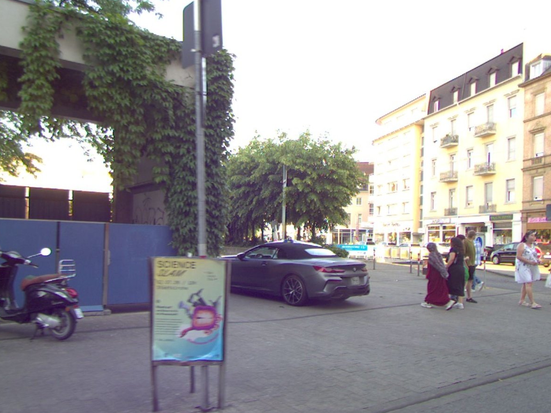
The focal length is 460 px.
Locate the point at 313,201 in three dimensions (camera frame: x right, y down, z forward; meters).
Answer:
(1.87, -0.23, 24.12)

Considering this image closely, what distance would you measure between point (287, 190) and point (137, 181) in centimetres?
1444

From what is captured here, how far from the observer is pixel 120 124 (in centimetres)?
796

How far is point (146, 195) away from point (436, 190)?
53.6 meters

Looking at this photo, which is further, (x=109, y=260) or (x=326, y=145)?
(x=326, y=145)

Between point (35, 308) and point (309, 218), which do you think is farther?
point (309, 218)

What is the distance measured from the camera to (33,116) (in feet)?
23.2

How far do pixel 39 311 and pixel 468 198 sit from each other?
2124 inches

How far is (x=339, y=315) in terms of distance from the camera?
9.10m

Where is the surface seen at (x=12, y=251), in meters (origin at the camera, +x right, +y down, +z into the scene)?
(-3.73, 0.61, 6.16)

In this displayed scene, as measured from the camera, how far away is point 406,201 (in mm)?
65628

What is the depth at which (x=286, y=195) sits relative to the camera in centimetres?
2463

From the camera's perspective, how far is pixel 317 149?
2466 centimetres

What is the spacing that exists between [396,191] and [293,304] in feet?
198

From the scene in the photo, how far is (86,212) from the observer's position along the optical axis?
11368 millimetres

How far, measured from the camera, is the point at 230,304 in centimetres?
984

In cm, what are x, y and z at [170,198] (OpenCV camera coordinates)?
(-200, -15, 867)

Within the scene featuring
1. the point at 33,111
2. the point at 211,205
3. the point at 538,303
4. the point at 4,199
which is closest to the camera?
the point at 33,111

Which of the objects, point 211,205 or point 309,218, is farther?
point 309,218

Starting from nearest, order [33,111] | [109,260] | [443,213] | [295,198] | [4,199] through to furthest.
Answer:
1. [33,111]
2. [109,260]
3. [4,199]
4. [295,198]
5. [443,213]

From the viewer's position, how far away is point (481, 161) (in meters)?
52.2

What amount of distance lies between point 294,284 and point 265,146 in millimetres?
16982

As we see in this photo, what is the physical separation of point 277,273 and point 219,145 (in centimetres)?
319
